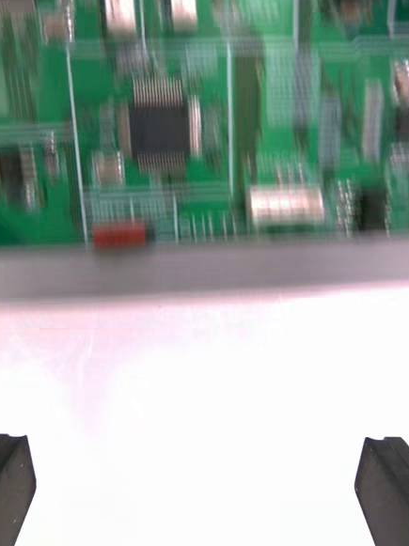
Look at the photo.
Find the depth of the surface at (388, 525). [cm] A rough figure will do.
9 centimeters
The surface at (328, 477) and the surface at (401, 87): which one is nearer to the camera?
The surface at (401, 87)
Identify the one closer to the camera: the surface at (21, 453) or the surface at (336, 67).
The surface at (336, 67)
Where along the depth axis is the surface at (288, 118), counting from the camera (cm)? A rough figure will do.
6 centimeters
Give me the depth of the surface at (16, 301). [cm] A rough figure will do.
7 centimeters
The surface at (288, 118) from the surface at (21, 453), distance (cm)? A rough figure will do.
9 centimeters
